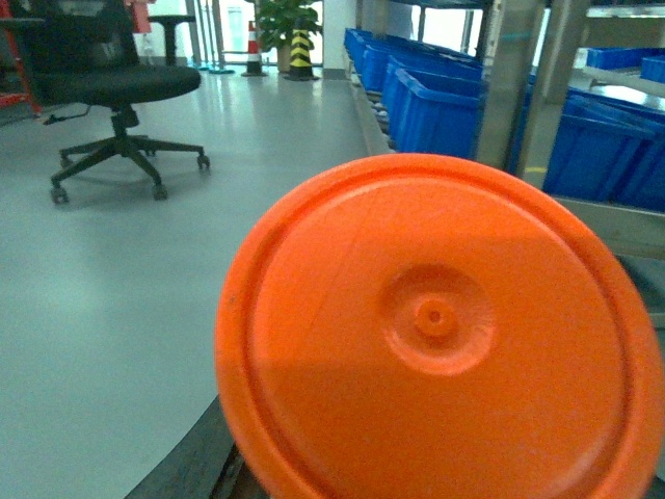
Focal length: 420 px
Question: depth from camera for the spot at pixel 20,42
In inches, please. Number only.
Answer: 53.5

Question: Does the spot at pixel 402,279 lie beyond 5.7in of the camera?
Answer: no

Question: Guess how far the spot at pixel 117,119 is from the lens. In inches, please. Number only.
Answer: 66.4

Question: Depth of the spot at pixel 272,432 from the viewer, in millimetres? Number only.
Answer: 65

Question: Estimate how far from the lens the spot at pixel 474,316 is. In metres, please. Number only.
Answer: 0.071

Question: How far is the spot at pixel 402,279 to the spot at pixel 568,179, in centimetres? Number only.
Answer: 94.0

